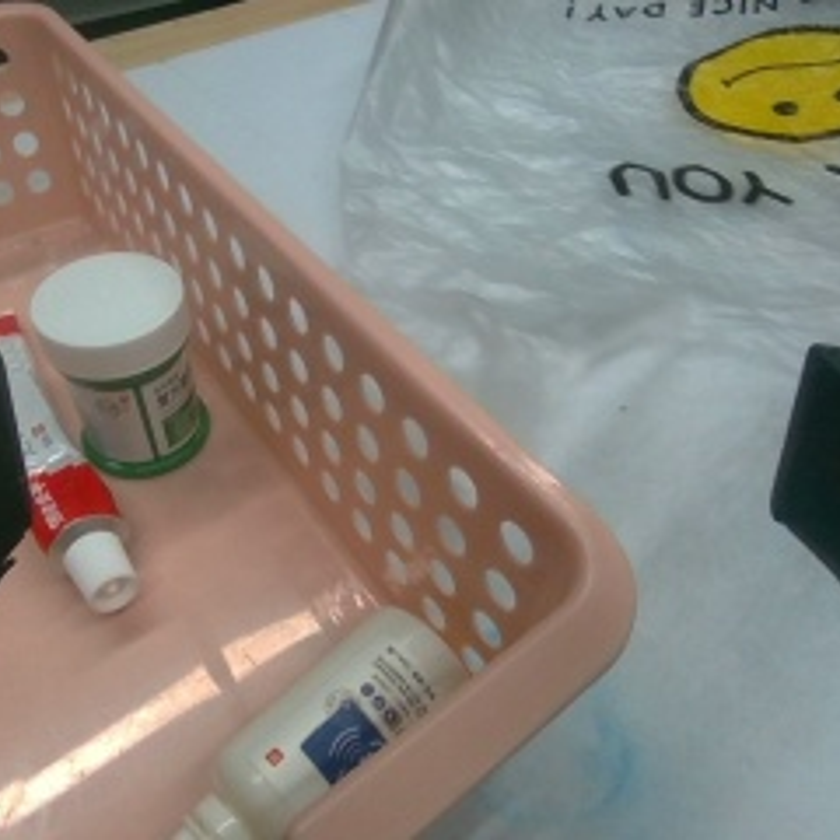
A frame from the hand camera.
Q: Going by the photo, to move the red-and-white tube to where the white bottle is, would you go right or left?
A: right
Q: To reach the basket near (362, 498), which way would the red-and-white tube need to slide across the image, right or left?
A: right
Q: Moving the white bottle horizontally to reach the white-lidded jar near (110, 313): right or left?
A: left
